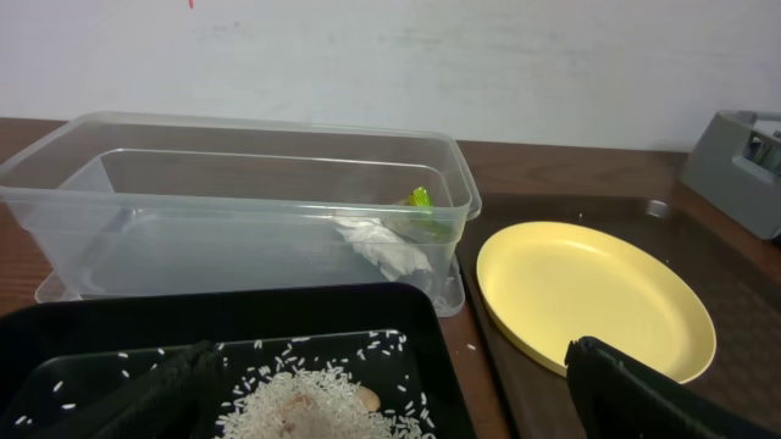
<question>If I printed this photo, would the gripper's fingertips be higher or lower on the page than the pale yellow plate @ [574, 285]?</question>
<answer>The gripper's fingertips are lower in the photo.</answer>
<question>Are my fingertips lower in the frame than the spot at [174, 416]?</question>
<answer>No.</answer>
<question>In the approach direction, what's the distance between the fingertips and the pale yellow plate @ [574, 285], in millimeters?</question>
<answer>Still 219 millimeters.</answer>
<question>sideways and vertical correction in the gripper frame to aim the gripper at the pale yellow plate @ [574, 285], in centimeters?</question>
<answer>Move the gripper 16.1 centimeters right and 13.5 centimeters down.</answer>
